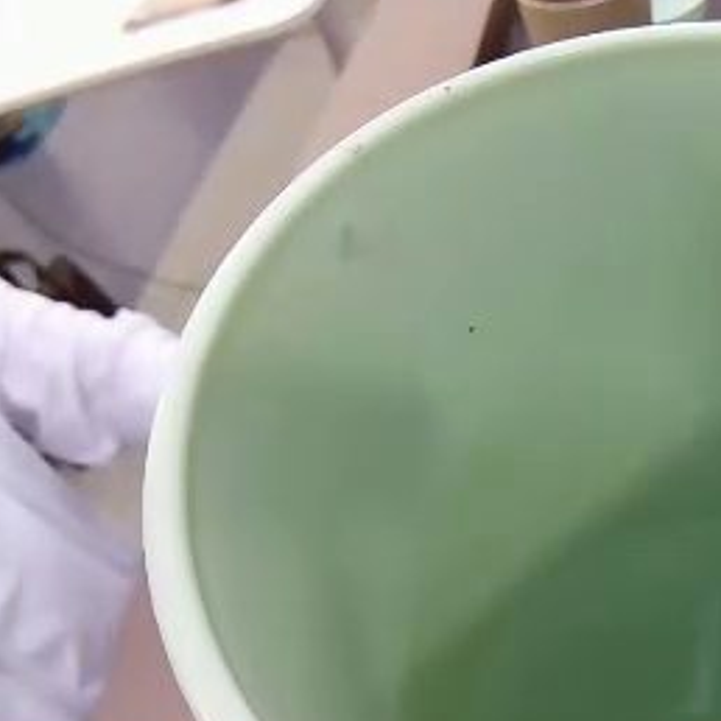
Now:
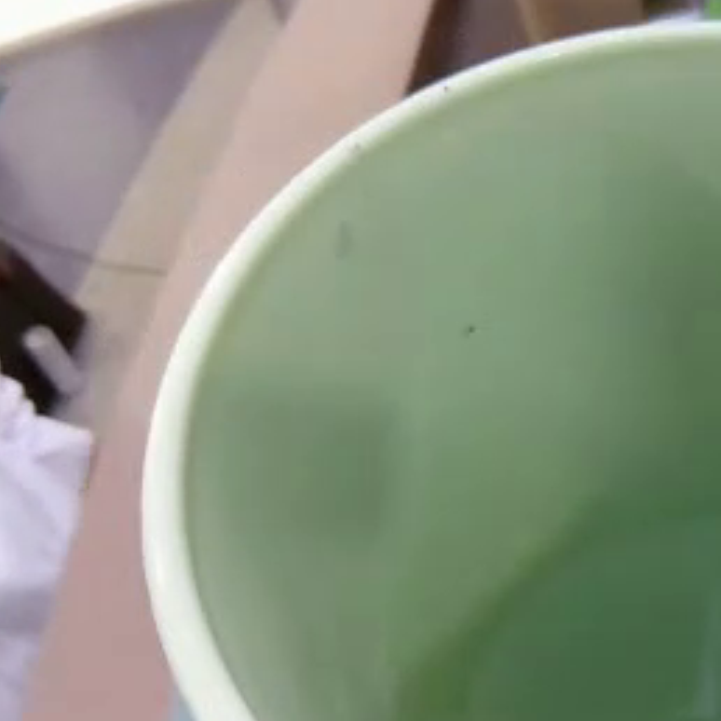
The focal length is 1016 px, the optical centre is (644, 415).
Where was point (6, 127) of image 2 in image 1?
[66, 141]
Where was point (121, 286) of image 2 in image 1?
[179, 302]
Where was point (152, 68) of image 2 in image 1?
[211, 87]
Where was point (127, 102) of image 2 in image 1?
[184, 119]
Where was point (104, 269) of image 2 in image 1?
[162, 286]
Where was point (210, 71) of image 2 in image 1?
[266, 91]
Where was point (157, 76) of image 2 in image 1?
[214, 95]
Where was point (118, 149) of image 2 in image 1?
[176, 166]
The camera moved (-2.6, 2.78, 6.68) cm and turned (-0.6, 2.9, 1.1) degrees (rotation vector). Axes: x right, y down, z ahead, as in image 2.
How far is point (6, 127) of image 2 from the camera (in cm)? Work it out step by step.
Same point in image 1: (66, 141)
Lens distortion: too large to triangulate
Depth by eye ≈ 267.4 cm
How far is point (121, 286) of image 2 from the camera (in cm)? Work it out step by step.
Same point in image 1: (179, 302)
Lens distortion: too large to triangulate
Depth by eye ≈ 202.6 cm
